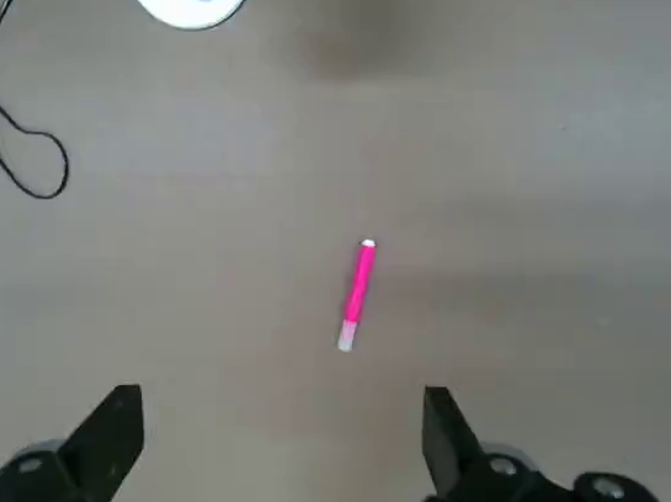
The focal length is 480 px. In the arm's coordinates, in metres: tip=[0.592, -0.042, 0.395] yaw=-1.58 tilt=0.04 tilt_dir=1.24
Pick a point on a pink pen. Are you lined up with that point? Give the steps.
Pink pen: at (357, 294)
Going straight down, the gripper lands at: (324, 244)
Offset right in the image ≈ 0.038 m
Offset up in the image ≈ -0.057 m
Image right, in the arm's axes = (cos(yaw), sin(yaw)) = (cos(-1.58), sin(-1.58)) = (-0.009, -1.000)
Image up, in the arm's axes = (-sin(yaw), cos(yaw)) = (1.000, -0.009)
Move = offset right · image right + offset up · image up = 0.038 · (-0.009, -1.000) + (-0.057) · (1.000, -0.009) = (-0.057, -0.037) m
Target = tip + move = (0.592, -0.042) + (-0.057, -0.037) = (0.535, -0.079) m
Length of the move = √((-0.057)² + (-0.037)²) = 0.068 m
Lined up (within 0.02 m)? 0.068 ≥ 0.02, so no
